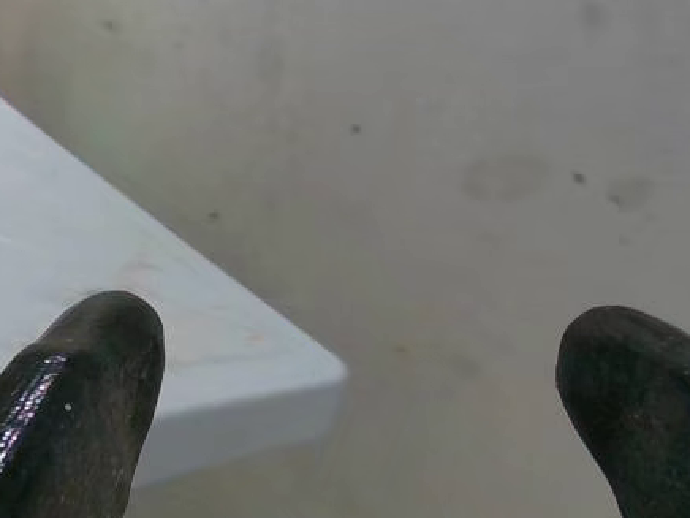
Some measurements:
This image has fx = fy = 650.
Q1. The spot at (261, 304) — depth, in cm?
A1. The depth is 46.8 centimeters.

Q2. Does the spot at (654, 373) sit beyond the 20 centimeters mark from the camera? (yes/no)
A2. No

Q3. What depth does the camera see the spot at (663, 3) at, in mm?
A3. It's roughly 459 millimeters from the lens.

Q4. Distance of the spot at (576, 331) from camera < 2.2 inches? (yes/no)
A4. No

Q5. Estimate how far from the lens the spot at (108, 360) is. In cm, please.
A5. 7.7 centimeters.

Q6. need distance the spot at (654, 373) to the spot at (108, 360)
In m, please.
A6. Approximately 0.067 meters.

